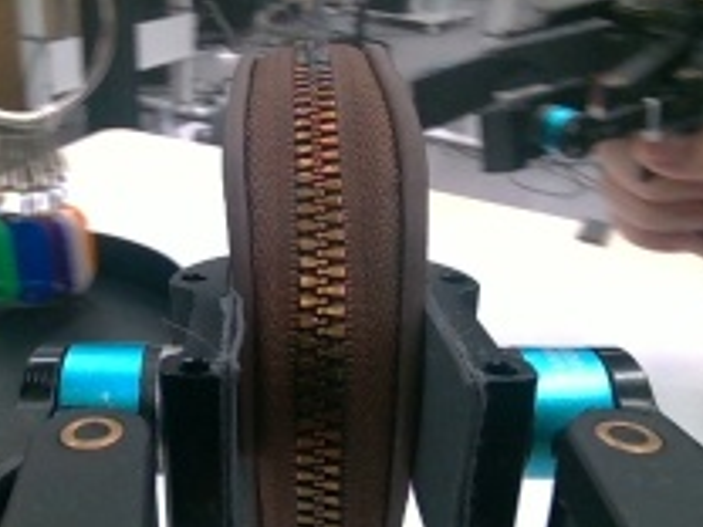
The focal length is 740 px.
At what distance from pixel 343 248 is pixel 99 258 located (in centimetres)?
34.4

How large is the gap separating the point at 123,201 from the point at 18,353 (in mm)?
199

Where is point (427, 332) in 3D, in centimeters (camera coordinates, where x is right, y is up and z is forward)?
(0.9, -0.9, 9.4)

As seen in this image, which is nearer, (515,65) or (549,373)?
(549,373)

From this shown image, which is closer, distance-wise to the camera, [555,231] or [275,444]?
[275,444]

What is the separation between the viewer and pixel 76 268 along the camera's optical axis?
36.5 cm

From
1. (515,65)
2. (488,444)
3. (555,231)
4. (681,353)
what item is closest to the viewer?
(488,444)

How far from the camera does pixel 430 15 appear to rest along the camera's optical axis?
4.676 m

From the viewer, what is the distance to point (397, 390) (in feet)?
0.306

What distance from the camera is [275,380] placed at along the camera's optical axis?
3.61 inches

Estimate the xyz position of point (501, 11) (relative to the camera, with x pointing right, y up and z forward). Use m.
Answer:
(0.508, 0.870, 2.706)

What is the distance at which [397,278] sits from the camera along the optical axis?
9.2 centimetres

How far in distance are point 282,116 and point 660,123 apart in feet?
0.691

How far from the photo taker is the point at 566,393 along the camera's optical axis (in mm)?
87

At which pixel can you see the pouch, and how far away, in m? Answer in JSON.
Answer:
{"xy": [322, 342], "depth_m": 0.091}

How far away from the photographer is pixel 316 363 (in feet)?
0.299

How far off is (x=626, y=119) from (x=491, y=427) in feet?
0.699

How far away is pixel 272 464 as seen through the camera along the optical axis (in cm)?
9.3
